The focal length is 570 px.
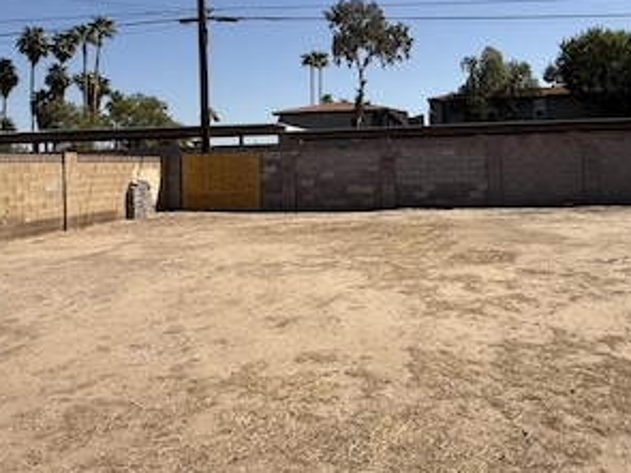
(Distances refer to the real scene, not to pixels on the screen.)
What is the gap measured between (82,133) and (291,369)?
2830 cm

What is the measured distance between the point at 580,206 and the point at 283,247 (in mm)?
12582

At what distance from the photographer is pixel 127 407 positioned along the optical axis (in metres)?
5.00

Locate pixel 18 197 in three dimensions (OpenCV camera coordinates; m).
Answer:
(-7.53, -1.17, 16.68)

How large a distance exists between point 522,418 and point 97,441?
294 cm

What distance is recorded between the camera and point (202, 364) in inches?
230

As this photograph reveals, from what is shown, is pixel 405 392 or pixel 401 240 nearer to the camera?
pixel 405 392

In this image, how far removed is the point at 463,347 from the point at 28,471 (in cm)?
359

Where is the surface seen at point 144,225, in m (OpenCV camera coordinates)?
(-5.22, -0.50, 19.73)

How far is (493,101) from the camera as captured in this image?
4113 centimetres

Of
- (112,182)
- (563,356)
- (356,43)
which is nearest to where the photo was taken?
(563,356)

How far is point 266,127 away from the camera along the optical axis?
27876 mm

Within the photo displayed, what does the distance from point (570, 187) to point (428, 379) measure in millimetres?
18103

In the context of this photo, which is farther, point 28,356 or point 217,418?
point 28,356

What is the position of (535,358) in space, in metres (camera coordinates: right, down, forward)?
(2.10, 1.14, 5.30)

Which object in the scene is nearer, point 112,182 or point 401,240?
point 401,240

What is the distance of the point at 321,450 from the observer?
401 centimetres

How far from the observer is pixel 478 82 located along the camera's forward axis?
41.7m

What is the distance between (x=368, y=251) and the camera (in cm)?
1214

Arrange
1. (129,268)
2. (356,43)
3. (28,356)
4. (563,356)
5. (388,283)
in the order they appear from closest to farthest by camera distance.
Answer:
(563,356) < (28,356) < (388,283) < (129,268) < (356,43)

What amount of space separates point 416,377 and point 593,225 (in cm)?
1156

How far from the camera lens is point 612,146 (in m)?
20.0

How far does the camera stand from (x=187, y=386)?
17.6 feet
